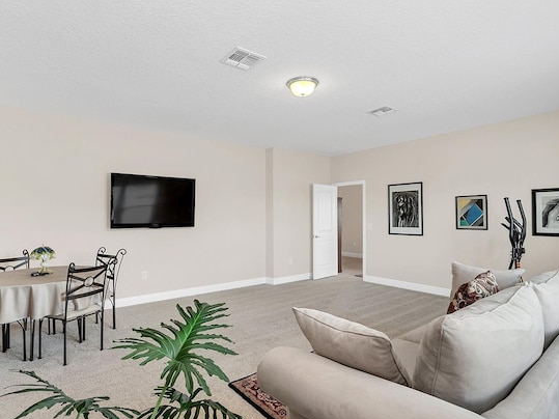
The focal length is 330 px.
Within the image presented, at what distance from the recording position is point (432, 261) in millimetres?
5722

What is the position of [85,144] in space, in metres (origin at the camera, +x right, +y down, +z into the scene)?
(-2.69, -0.90, 4.49)

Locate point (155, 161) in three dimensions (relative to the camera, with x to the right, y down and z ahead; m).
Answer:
(-1.96, -0.75, 5.12)

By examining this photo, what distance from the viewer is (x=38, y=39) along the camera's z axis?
97.2 inches

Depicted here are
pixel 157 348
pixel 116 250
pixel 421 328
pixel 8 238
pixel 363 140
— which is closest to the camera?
pixel 157 348

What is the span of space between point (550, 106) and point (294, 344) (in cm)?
426

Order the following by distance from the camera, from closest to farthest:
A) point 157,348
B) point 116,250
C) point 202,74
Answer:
point 157,348
point 202,74
point 116,250

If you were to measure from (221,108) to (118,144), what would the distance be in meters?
1.79

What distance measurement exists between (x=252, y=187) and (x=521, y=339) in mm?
5300

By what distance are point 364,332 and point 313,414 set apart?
358 millimetres

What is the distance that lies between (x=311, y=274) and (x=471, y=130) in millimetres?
3861

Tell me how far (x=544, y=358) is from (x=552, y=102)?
156 inches

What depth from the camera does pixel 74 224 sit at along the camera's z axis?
4.38m

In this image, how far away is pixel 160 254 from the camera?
5145 millimetres

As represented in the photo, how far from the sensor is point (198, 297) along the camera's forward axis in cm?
540

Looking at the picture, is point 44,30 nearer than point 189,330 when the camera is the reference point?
No

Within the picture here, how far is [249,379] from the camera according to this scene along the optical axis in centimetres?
266

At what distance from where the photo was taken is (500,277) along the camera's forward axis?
2566mm

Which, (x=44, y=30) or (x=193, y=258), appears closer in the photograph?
(x=44, y=30)

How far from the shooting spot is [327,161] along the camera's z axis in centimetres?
744

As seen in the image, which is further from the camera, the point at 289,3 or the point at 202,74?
the point at 202,74

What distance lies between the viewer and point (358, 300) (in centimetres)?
522

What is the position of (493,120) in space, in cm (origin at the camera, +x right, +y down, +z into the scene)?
(303, -126, 486)
